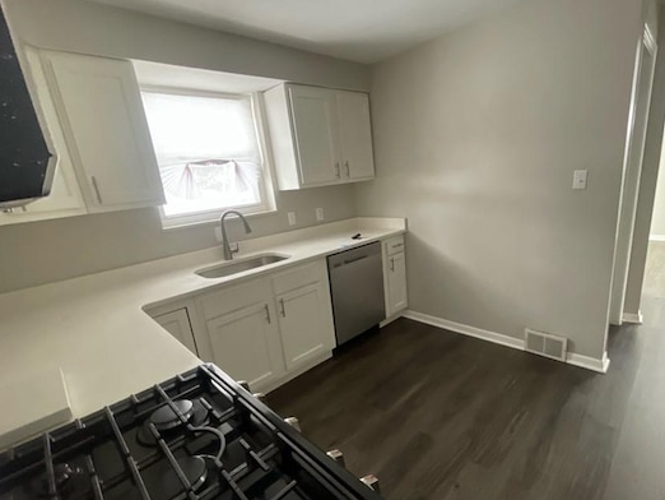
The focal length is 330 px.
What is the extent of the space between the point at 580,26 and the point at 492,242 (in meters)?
1.39

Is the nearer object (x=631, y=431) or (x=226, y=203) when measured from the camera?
(x=631, y=431)

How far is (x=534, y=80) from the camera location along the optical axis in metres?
2.11

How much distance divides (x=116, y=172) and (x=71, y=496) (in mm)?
1724

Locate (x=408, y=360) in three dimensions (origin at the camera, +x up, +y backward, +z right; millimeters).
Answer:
(-852, -2477, 593)

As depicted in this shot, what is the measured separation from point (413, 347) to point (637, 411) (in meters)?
1.42

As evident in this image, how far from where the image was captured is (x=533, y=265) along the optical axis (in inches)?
90.2

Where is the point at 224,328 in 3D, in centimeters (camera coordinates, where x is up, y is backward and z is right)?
(-46, -199, -62)

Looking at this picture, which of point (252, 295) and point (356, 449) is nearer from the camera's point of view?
point (356, 449)

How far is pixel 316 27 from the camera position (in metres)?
2.31

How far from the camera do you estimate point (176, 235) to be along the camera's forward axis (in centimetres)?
241

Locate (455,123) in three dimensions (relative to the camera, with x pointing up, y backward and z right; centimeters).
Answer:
(97, -256, 96)

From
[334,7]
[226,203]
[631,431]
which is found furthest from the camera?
[226,203]

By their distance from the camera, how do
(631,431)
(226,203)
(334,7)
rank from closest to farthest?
1. (631,431)
2. (334,7)
3. (226,203)

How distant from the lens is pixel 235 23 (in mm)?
2194

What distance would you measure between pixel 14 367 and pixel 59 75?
1.39 m

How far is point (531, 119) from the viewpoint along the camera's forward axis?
215 cm

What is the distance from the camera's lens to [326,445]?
5.76 feet

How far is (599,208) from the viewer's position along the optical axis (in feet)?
6.33

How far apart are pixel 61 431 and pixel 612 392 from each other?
260cm

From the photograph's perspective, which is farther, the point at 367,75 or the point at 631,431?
the point at 367,75

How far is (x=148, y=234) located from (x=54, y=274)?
522 millimetres

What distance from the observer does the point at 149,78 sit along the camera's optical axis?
2.30 m
